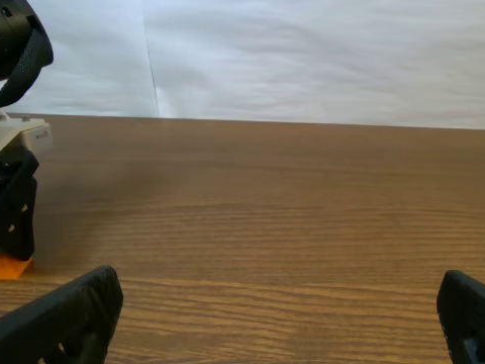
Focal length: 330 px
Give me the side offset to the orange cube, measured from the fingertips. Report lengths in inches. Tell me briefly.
About 9.9 inches left.
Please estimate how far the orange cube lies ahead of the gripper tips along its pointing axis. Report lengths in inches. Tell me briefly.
5.9 inches.
